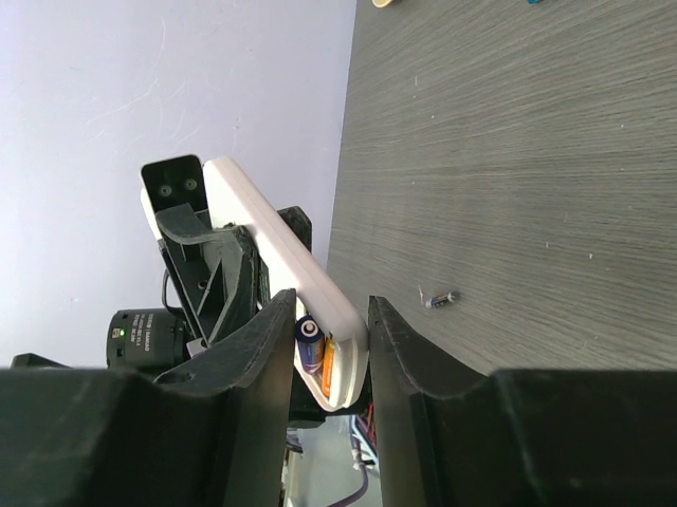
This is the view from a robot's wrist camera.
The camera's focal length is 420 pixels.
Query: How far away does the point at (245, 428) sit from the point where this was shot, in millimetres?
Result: About 61 mm
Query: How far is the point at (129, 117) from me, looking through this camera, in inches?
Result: About 25.7 in
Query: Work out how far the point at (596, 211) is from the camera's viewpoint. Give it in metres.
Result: About 0.251 m
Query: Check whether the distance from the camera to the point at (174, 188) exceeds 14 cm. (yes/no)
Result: Yes
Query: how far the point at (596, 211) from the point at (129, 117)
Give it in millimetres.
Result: About 662 mm
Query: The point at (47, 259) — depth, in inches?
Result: About 25.8 in
